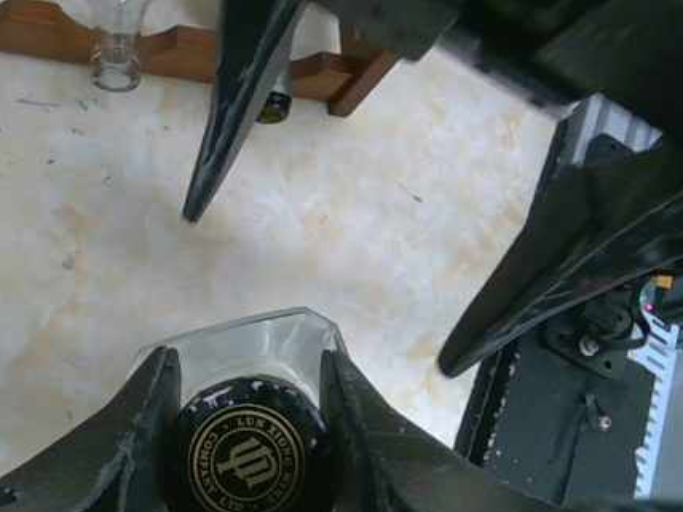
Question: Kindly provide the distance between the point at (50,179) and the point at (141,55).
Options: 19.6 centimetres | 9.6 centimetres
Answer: 9.6 centimetres

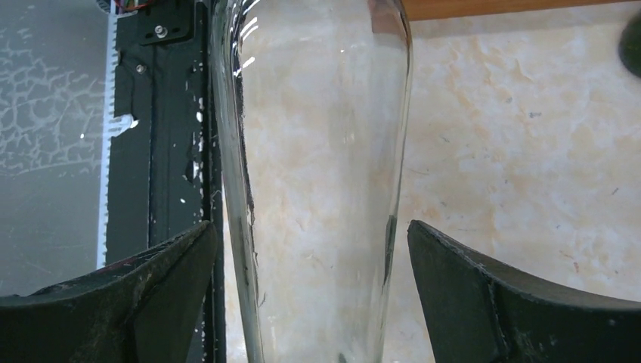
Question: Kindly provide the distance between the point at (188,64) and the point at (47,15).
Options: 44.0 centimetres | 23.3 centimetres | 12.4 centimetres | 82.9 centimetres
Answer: 23.3 centimetres

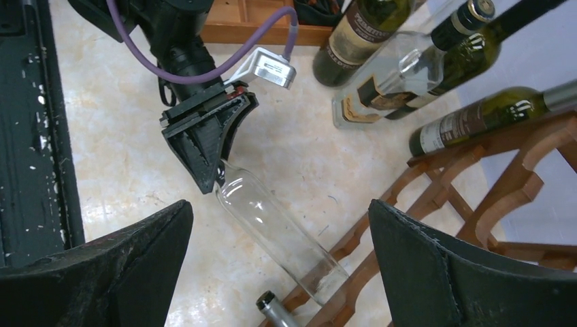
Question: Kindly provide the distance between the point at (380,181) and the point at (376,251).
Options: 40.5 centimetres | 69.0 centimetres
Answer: 40.5 centimetres

